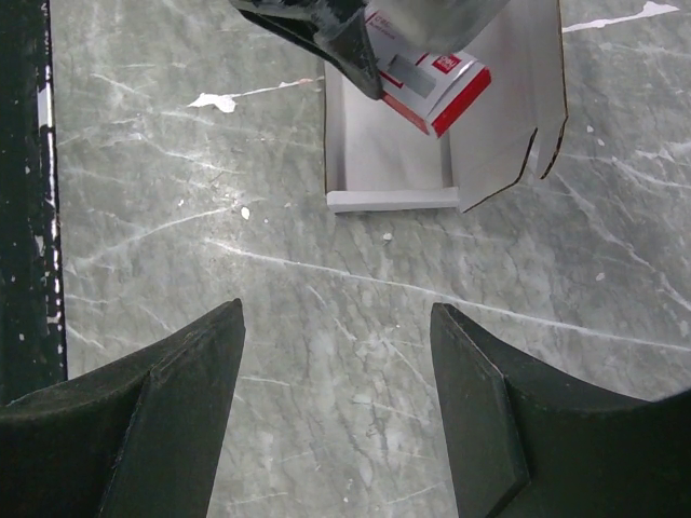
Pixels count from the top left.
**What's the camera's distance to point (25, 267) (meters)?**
0.327 m

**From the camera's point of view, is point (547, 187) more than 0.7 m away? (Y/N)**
N

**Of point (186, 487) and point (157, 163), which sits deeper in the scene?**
point (157, 163)

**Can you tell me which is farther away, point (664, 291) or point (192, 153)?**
point (192, 153)

